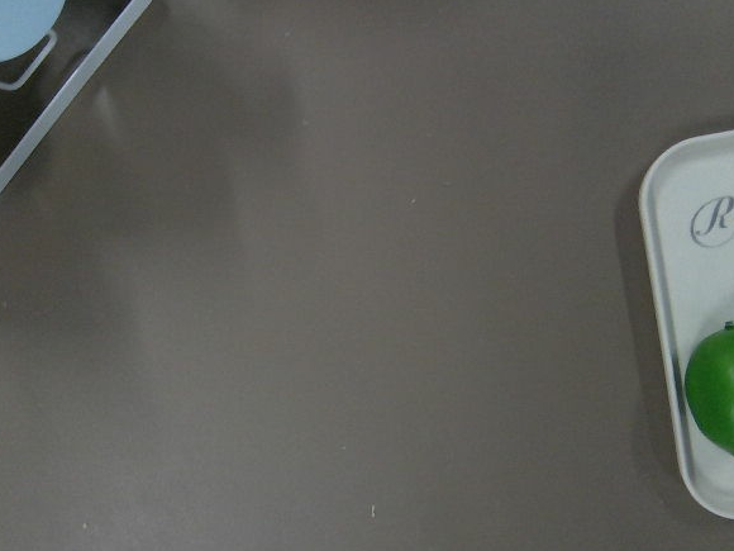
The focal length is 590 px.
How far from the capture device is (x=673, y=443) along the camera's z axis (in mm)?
349

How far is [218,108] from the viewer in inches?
13.70

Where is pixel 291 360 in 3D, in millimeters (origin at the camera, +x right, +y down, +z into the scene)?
(-46, 52, 357)

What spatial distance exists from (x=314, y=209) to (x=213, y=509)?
19.9 centimetres

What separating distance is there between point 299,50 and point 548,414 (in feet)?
0.85

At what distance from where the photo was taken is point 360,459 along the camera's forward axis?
360 mm

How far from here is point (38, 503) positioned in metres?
0.37

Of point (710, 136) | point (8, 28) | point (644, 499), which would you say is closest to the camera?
point (8, 28)

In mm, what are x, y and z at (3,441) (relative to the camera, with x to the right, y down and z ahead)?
(-234, 107, 371)

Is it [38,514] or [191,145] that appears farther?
[38,514]

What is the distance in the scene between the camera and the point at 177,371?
36.1cm

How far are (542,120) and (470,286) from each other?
10.3 centimetres

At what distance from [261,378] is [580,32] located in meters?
0.27

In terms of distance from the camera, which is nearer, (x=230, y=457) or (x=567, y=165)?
(x=567, y=165)

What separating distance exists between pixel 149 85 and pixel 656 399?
35.2cm

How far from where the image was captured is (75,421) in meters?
0.37

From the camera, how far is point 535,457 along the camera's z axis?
35.4 centimetres

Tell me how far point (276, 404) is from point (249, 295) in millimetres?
69

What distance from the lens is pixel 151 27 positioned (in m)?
0.35

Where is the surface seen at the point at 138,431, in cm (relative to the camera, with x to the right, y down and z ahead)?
(-14.3, 9.8, 36.6)

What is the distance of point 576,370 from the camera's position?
1.144 ft

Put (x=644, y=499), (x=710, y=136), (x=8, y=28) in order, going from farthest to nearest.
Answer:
1. (x=644, y=499)
2. (x=710, y=136)
3. (x=8, y=28)

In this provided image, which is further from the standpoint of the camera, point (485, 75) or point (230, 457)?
point (230, 457)
